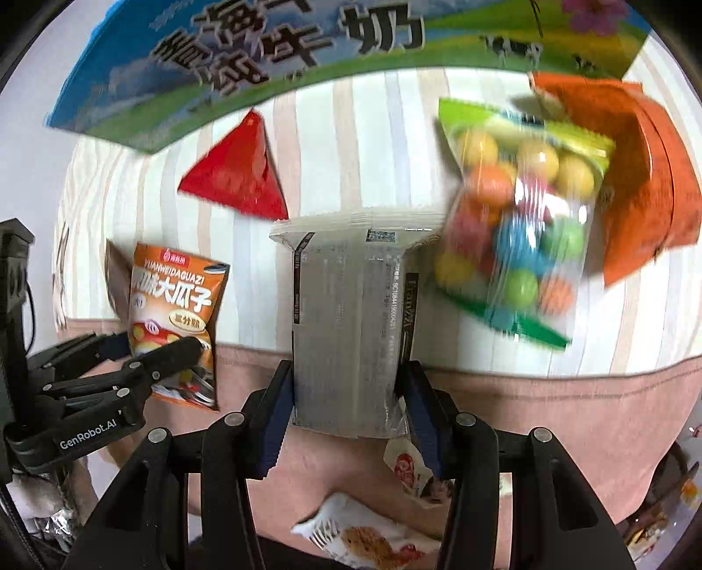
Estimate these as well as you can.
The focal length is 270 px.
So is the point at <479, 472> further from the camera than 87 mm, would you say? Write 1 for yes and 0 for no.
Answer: 0
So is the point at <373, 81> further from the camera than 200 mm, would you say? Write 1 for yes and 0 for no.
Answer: 0
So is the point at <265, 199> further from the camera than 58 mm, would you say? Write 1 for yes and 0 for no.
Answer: 1
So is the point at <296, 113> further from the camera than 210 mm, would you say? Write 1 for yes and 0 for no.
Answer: 0
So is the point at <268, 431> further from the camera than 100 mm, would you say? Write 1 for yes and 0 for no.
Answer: 0
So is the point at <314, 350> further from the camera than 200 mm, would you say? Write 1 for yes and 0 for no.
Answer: 0
